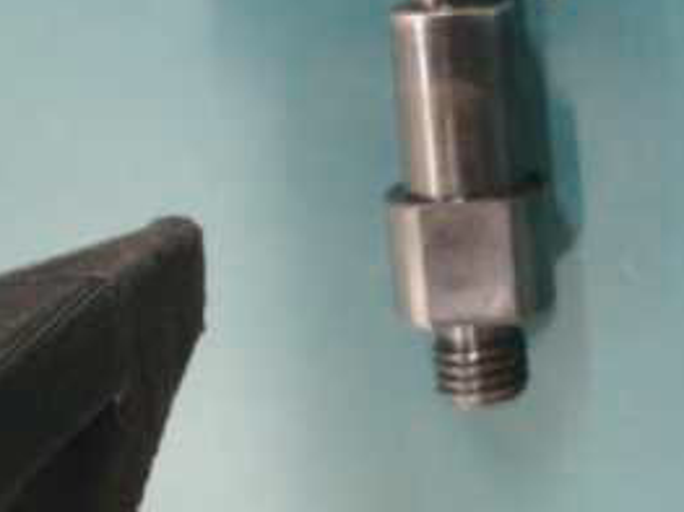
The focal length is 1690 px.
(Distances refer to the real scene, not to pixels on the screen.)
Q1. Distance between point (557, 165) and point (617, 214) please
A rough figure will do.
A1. about 1 centimetre

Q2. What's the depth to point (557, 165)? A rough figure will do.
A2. about 20 centimetres

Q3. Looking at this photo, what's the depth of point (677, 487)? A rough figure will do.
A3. about 21 centimetres

